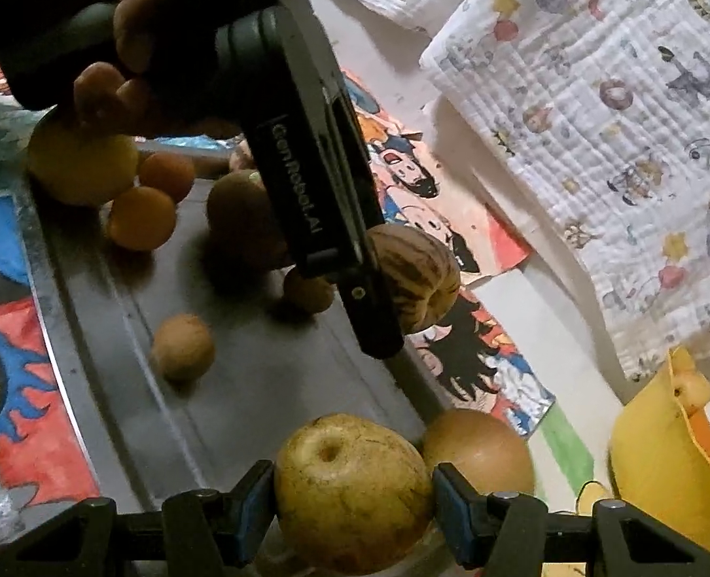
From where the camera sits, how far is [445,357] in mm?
337

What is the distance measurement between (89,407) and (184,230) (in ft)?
0.474

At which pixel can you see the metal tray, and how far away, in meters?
(233, 377), 0.220 meters

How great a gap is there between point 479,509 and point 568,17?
0.509 meters

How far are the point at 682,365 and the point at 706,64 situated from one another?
30.4 centimetres

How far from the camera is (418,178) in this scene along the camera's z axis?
1.774ft

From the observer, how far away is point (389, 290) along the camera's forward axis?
19.1 centimetres

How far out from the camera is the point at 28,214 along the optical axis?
0.191 metres

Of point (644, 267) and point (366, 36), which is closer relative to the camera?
point (644, 267)

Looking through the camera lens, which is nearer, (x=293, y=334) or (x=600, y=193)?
(x=293, y=334)

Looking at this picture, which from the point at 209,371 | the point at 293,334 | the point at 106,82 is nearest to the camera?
the point at 106,82

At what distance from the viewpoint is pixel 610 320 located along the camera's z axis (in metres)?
0.451

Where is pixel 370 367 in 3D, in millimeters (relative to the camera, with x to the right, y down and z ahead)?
(9, 45, 279)

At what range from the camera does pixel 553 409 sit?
377mm

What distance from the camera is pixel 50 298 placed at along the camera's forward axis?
6.55 inches

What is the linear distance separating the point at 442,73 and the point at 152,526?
0.506m

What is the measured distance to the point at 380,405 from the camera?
0.261 m

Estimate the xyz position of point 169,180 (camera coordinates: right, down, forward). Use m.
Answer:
(-0.105, -0.064, 0.262)
